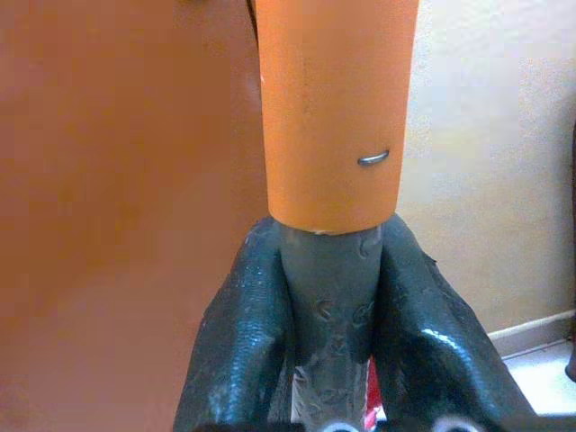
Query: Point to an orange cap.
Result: (333, 108)
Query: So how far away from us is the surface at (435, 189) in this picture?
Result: I'd say 633 millimeters.
